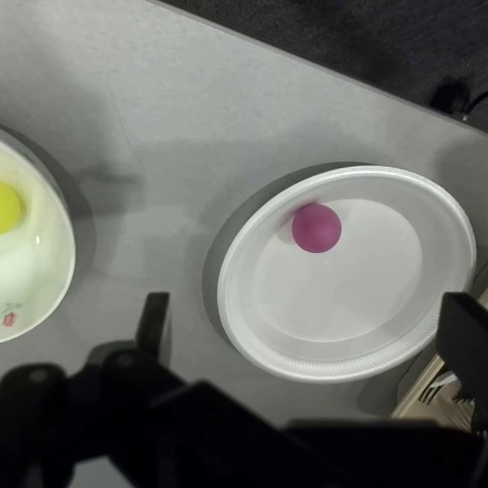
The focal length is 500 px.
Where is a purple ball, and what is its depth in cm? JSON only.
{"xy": [316, 226], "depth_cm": 39.7}
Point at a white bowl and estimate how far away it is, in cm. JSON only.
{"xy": [329, 314], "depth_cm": 48.2}
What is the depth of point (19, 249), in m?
0.401
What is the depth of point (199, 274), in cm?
44.9
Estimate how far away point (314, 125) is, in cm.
38.6
